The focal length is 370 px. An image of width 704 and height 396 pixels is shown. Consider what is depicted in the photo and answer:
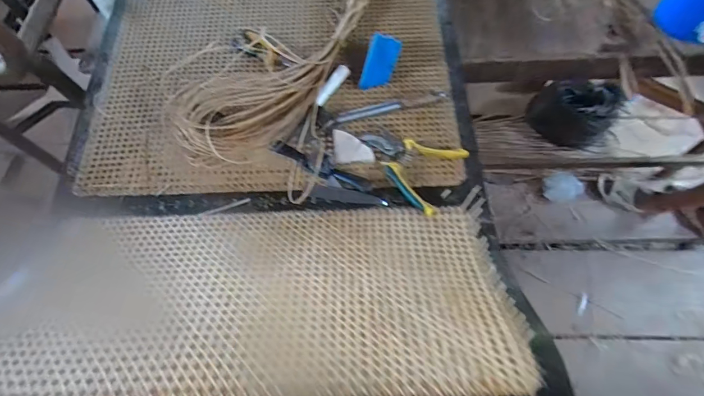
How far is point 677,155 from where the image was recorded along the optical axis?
4.482ft

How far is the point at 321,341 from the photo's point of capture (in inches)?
17.20

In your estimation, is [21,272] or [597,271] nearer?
[21,272]

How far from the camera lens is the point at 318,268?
0.528 meters

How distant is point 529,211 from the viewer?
54.04 inches

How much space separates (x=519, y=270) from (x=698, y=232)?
63.1cm

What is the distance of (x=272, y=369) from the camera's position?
16.32 inches

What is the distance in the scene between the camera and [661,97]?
87.6cm

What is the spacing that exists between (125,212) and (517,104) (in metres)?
1.478

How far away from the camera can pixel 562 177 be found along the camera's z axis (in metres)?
1.376

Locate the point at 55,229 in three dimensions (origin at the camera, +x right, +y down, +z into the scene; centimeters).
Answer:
(-49.5, 5.3, 61.6)

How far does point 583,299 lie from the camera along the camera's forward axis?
123.6cm

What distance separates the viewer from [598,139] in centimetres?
149.6

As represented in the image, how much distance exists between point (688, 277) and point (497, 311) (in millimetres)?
1262

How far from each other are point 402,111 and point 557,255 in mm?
944

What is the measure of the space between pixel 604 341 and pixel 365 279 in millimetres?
1084

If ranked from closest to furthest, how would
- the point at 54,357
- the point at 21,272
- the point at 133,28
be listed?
the point at 54,357
the point at 21,272
the point at 133,28

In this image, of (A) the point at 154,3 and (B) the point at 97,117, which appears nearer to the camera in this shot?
(B) the point at 97,117

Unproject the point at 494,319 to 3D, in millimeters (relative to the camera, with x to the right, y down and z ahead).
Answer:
(176, 151, 457)

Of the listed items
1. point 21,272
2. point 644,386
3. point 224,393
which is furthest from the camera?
point 644,386

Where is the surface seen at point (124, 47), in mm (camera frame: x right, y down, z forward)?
(-470, -311, 763)

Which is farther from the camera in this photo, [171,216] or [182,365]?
[171,216]

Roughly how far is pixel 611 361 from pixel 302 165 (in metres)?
1.164
